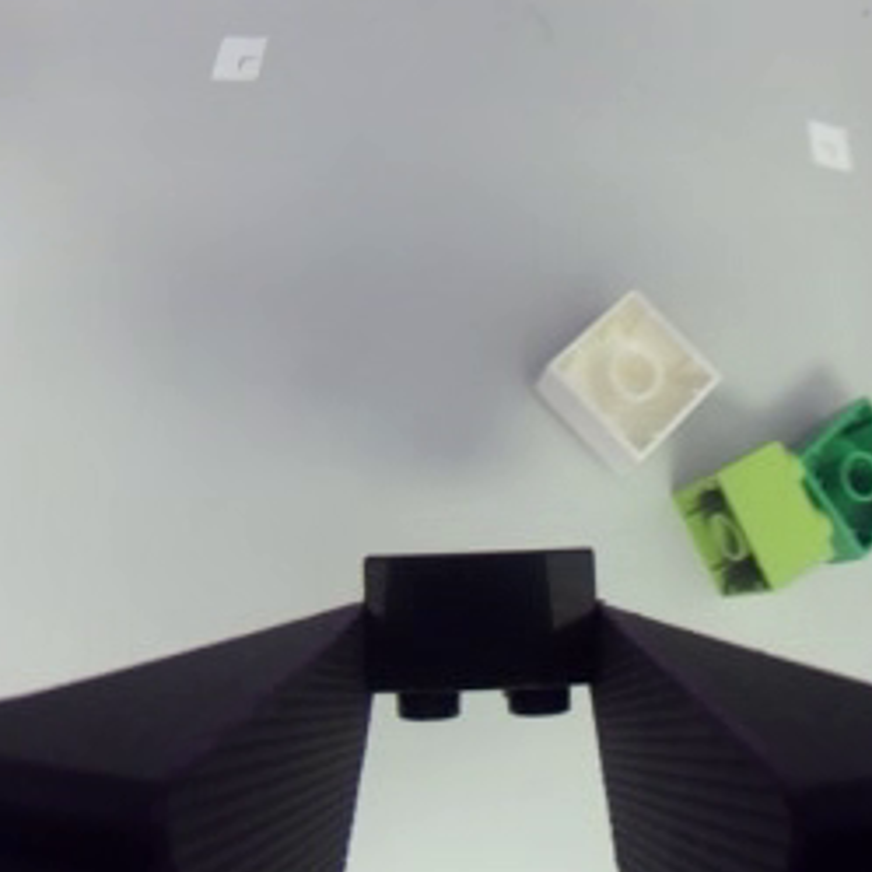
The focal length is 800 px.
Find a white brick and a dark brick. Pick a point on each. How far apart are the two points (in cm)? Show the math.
White brick: at (628, 376), depth ≈ 19.1 cm
Dark brick: at (485, 628), depth ≈ 10.0 cm
Offset in the image plane ≈ 5.0 cm
Depth offset = 19.1 - 10.0 = 9.1 cm
Straight-line distance = √(offset in the image plane² + depth offset²) = √(5.0² + 9.1²) = 10.4 cm
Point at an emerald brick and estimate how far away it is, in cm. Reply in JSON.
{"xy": [870, 474], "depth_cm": 19.6}
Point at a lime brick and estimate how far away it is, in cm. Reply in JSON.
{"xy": [765, 516], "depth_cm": 17.6}
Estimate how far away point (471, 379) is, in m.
0.209
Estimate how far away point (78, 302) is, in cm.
20.0
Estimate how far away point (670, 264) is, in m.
0.226
